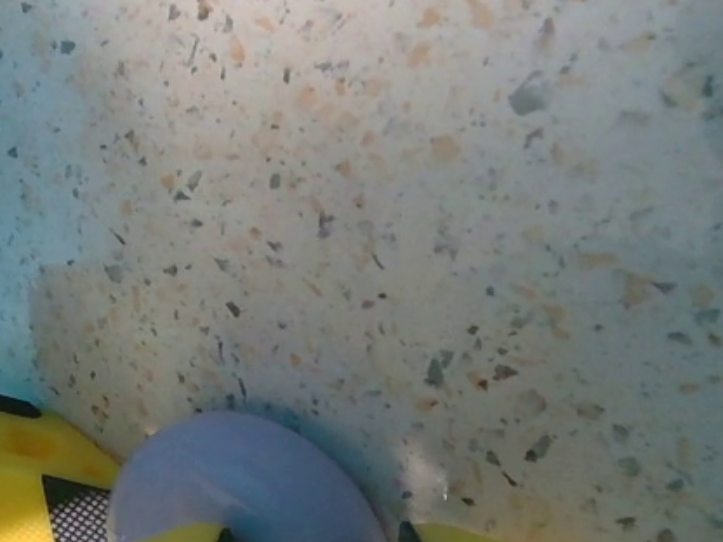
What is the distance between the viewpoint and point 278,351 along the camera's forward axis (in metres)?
0.105

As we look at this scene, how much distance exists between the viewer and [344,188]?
0.305ft

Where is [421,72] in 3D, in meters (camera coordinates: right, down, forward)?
(0.007, -0.024, 0.084)

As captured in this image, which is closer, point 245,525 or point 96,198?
point 245,525

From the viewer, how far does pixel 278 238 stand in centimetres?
10.0

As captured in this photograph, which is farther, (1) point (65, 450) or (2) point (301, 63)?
(1) point (65, 450)

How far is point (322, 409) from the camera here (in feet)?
0.341

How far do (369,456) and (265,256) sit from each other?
0.034 meters

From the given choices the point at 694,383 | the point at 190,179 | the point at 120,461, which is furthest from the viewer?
the point at 120,461

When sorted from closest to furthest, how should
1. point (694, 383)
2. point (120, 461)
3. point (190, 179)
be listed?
point (694, 383), point (190, 179), point (120, 461)

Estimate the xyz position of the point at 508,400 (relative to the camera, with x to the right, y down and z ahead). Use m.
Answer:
(0.019, 0.017, 0.088)

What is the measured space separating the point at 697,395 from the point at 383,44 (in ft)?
0.179

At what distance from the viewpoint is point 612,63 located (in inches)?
2.91

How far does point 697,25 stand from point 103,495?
112mm

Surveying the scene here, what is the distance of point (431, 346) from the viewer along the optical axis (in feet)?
0.302

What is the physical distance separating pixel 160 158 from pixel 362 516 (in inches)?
2.49

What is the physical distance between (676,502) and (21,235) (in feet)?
0.396

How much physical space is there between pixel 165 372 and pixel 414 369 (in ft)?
0.162

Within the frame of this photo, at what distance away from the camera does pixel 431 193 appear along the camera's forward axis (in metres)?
0.087

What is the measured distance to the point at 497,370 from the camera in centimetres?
8.8

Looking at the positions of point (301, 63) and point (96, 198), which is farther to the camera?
point (96, 198)

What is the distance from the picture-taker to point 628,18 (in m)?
0.072

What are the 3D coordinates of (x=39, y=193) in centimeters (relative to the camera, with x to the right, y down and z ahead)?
(-6.1, -1.5, 12.5)
